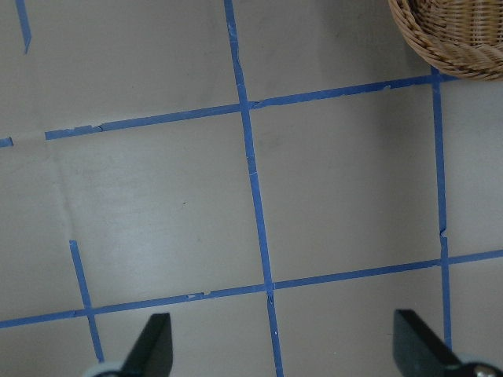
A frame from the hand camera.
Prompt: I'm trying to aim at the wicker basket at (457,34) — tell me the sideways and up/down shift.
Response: 22.1 cm right / 20.9 cm up.

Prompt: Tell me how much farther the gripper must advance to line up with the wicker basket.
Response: 28.5 cm.

